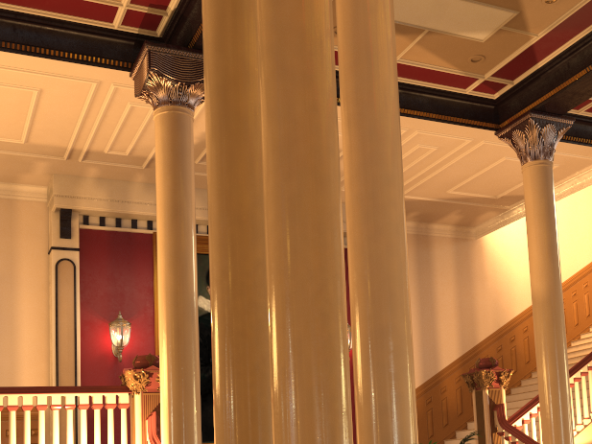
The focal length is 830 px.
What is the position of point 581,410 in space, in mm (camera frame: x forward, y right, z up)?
(11628, 4198, -2707)

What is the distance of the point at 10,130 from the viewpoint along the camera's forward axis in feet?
35.2

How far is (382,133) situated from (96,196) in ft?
26.3

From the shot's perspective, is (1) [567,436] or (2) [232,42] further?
(1) [567,436]

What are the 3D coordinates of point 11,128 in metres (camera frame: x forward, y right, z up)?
(10.66, -3.39, 1.07)

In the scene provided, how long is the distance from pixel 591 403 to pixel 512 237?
5516 mm

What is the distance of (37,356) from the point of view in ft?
39.0

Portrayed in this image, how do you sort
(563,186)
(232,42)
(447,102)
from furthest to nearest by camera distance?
(563,186)
(447,102)
(232,42)

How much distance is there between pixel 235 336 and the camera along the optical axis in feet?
14.0

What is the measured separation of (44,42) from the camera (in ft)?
26.9

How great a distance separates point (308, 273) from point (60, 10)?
17.6 ft

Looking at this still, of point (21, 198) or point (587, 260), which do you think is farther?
point (587, 260)

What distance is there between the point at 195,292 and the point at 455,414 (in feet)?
26.3

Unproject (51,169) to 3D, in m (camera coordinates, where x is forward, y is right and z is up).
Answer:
(11.95, -3.31, 0.67)

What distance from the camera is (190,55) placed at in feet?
26.5

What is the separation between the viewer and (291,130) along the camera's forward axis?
376cm

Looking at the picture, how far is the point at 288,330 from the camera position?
3.52 meters

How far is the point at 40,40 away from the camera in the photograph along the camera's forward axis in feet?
26.9

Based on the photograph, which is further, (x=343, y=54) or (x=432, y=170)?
(x=432, y=170)

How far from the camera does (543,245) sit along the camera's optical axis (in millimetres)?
9376

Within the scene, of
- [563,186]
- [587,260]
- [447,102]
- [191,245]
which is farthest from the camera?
[587,260]

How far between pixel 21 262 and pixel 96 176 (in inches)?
62.6

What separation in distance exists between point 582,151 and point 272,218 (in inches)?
367
